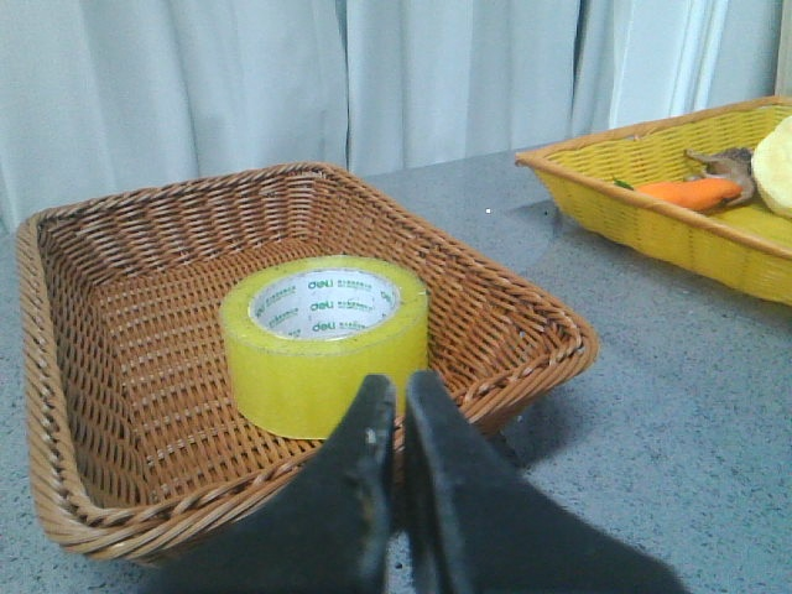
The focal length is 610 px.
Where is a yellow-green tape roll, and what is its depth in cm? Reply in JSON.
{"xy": [312, 324], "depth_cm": 36.4}
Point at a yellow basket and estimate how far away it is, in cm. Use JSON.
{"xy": [738, 246], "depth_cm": 39.9}
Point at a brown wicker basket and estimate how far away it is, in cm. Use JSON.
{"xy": [146, 458], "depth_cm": 29.5}
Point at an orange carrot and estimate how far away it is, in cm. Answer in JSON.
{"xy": [697, 194], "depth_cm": 52.9}
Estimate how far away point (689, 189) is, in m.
0.529
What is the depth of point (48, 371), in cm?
26.4
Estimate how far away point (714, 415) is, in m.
0.336
